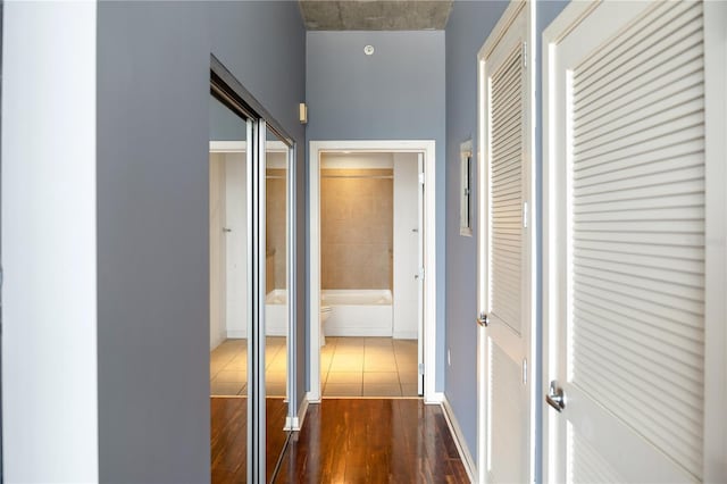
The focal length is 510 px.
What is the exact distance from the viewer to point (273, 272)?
2.82 metres

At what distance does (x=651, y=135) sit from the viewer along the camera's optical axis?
107 cm

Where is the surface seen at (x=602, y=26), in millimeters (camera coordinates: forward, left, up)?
(1249, -586, 527)

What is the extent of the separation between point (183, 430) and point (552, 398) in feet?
3.56

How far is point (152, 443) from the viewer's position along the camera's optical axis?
1.15m

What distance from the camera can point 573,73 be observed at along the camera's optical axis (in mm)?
1457

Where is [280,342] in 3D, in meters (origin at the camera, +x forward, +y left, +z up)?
(3.01, 0.49, -0.59)

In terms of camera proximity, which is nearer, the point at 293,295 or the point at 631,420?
the point at 631,420

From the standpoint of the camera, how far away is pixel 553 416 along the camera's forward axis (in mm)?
1612

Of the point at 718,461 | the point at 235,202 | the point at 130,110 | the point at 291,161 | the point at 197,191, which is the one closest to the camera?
the point at 718,461

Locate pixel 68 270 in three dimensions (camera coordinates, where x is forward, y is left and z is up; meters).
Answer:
(0.89, 0.52, -0.05)

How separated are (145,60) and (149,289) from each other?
497mm

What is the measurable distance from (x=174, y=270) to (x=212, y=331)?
482mm

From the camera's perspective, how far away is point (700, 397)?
0.91 m

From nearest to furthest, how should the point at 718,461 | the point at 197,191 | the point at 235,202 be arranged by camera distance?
the point at 718,461 < the point at 197,191 < the point at 235,202

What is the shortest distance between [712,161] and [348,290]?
250 inches

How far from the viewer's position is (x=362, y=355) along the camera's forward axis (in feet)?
18.3

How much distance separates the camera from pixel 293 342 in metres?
3.49

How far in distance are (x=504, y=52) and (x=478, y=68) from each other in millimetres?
523

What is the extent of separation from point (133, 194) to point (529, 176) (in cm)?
130

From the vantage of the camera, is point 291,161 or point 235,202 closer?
point 235,202

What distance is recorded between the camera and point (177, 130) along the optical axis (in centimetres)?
131

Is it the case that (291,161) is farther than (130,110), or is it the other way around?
(291,161)
